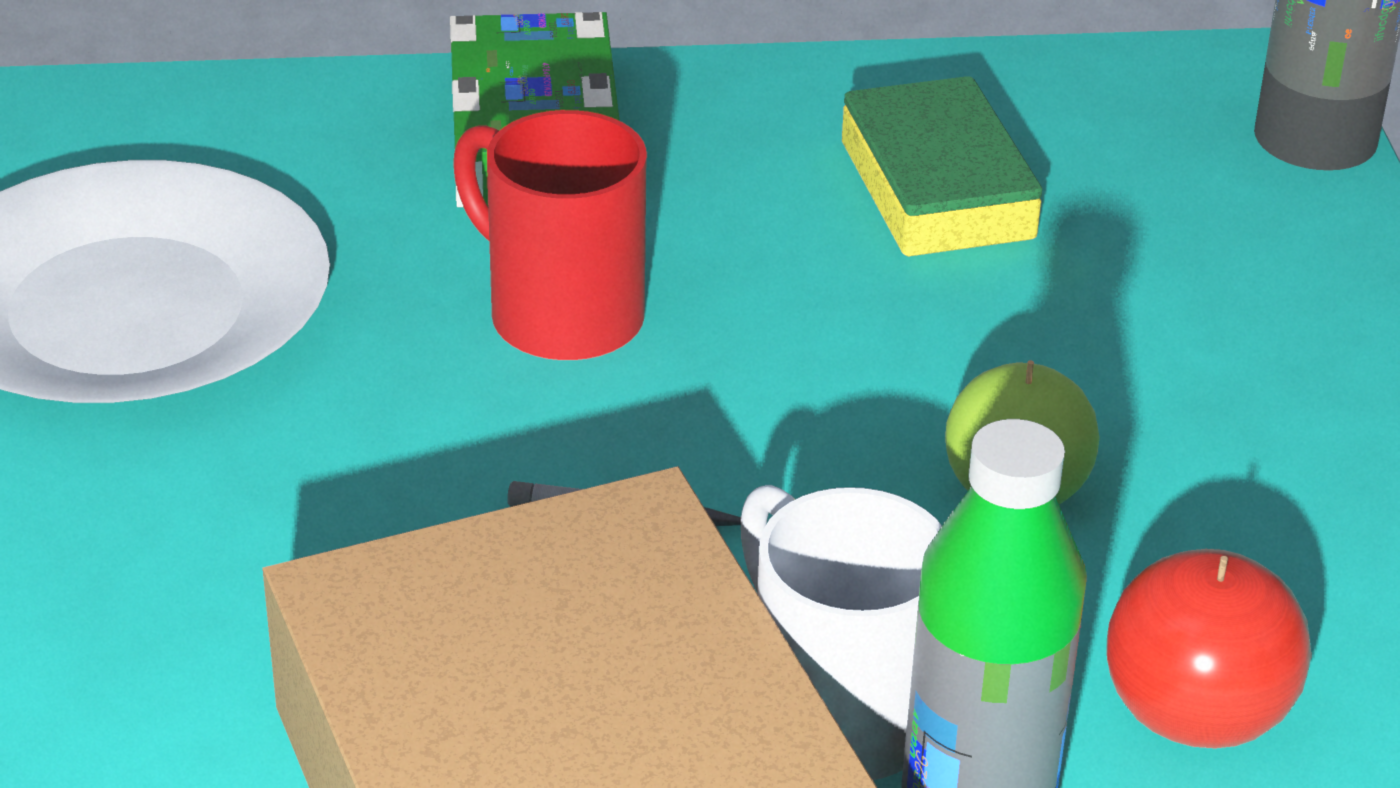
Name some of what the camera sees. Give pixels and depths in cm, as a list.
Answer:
- bottle (997,623): 94.8 cm
- sponge (940,166): 132.7 cm

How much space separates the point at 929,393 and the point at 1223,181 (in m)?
0.225

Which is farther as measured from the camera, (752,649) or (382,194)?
(382,194)

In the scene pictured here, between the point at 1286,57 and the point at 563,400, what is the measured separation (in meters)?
0.394

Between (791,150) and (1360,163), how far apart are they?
0.901ft

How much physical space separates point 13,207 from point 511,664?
433mm

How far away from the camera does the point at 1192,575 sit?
104.9 centimetres

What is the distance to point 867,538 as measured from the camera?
107.2cm

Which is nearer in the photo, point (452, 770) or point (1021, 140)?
point (452, 770)

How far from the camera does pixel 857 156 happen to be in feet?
4.488

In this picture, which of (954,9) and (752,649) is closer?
(752,649)

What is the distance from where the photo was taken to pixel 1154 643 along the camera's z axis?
3.413 feet

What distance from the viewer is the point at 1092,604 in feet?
3.730

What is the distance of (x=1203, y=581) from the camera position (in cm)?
104.6

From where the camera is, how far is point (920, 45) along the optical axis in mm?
1466

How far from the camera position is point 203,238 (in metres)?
1.310

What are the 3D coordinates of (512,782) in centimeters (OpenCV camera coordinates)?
(-6.2, 12.9, 95.6)

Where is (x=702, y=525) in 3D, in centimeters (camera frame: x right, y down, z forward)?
(0.1, 4.8, 106.0)
